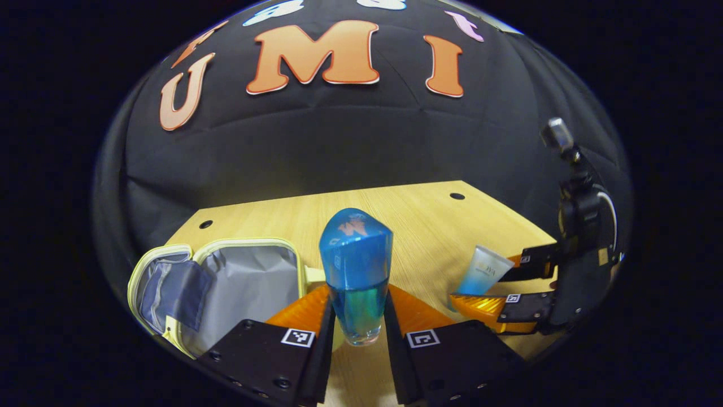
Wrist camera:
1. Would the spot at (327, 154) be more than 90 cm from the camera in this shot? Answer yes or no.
No.
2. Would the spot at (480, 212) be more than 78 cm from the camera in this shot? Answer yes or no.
No.
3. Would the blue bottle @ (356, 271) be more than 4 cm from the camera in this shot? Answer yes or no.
Yes.
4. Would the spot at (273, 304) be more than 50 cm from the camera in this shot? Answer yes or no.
No.
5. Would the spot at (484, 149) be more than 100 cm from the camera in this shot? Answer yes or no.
No.
